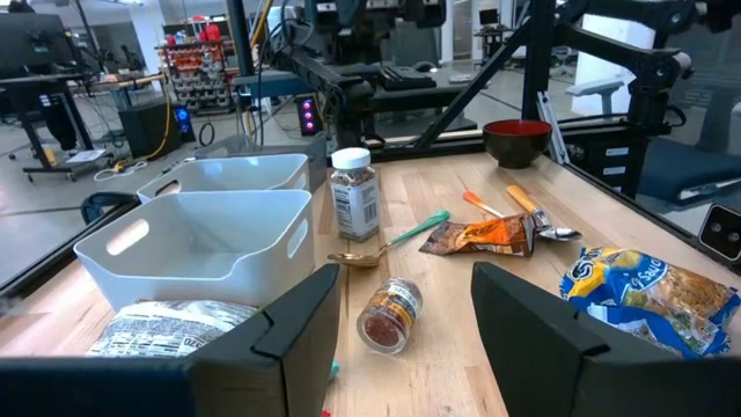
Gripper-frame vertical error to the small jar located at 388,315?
The gripper should go 4.5in down.

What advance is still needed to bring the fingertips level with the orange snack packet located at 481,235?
About 11.1in along the axis.

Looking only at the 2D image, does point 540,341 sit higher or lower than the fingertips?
In the 2D image, point 540,341 appears lower than the fingertips.

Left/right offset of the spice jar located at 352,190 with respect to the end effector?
For the spice jar located at 352,190: 1.4in left.

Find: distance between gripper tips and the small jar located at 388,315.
It's 7.2in.

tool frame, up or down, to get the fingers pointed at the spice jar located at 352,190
Go down.

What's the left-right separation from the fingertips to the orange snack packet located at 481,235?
It comes to 4.2in right.

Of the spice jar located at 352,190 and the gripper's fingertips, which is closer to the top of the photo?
The spice jar located at 352,190 is nearer the top of the photo than the gripper's fingertips.

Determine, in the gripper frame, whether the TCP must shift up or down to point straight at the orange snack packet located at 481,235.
It's down in the gripper's frame.

